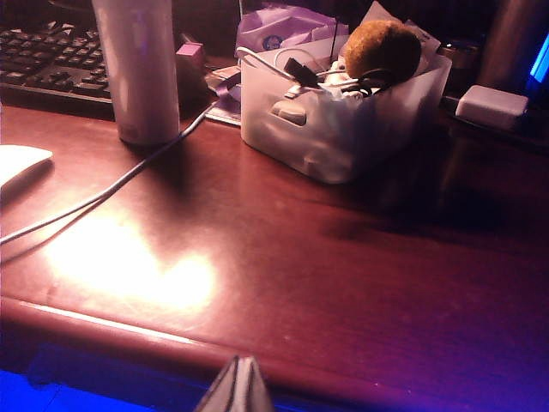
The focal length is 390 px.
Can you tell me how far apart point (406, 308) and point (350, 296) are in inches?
1.46

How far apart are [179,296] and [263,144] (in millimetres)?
207

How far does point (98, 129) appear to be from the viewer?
1.423 ft

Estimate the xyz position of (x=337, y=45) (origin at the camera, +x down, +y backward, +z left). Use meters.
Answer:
(-0.210, -0.509, -0.073)

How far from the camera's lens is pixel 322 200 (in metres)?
0.36

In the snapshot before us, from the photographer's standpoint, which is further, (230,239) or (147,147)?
(147,147)

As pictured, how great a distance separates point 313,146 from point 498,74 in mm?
393

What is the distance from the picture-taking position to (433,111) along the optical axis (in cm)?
46.6

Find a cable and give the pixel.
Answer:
(109, 191)

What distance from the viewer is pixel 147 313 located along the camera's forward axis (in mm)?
243

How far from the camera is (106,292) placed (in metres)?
0.26

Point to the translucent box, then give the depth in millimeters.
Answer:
(330, 129), 350 millimeters

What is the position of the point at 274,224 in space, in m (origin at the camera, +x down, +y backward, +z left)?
(0.014, -0.322, 0.006)

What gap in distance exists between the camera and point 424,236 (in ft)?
1.06

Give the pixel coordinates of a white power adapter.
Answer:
[491, 105]

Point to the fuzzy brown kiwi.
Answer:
(382, 48)

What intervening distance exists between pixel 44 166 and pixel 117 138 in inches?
3.13

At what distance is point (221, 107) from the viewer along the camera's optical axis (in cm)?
49.8

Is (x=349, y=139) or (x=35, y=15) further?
(x=35, y=15)

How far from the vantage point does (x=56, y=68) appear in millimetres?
500

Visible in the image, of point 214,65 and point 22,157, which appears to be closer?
point 22,157

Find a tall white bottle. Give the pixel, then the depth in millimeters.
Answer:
(138, 69), 366 millimeters

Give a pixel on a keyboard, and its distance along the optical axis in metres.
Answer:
(51, 60), 0.515 metres
